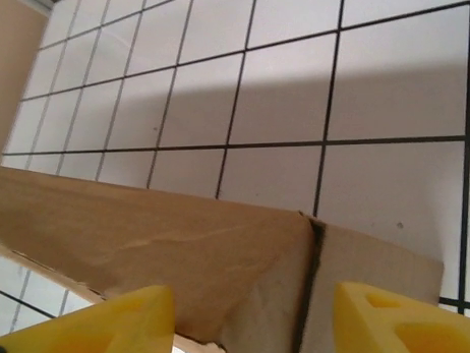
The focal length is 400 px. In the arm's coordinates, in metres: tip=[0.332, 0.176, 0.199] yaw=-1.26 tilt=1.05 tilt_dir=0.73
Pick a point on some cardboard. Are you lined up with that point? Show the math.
Cardboard: at (251, 274)
Spot straight below the gripper: (285, 309)
Offset right in the picture ≈ -0.006 m
Offset up in the picture ≈ 0.009 m
Picture right, in the arm's axes = (cos(yaw), sin(yaw)) = (cos(-1.26), sin(-1.26)) = (0.306, -0.952)
Picture up, in the arm's axes = (-sin(yaw), cos(yaw)) = (0.952, 0.306)
Move = offset right × picture right + offset up × picture up = -0.006 × (0.306, -0.952) + 0.009 × (0.952, 0.306) = (0.007, 0.008) m
Goal = tip + move = (0.332, 0.176) + (0.007, 0.008) = (0.339, 0.184) m
Length of the move = √(0.007² + 0.008²) = 0.011 m
Lined up (within 0.02 m)? 0.011 < 0.02, so yes
